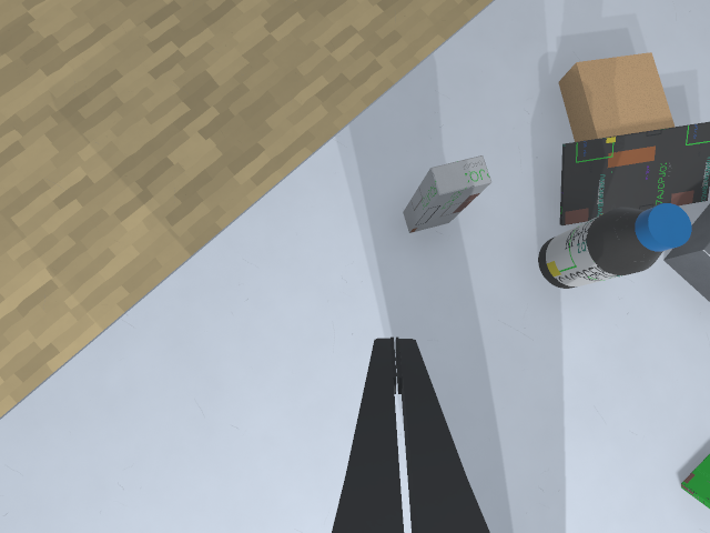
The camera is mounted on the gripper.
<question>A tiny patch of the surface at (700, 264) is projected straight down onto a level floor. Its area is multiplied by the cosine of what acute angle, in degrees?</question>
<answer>90</answer>
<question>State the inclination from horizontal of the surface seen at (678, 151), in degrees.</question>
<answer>30</answer>
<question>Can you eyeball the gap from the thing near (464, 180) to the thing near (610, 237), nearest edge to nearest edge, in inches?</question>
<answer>3.5</answer>
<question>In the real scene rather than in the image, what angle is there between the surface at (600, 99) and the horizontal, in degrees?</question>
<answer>0</answer>
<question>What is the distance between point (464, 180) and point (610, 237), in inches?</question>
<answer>4.5</answer>
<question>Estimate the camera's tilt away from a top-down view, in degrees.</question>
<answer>11</answer>
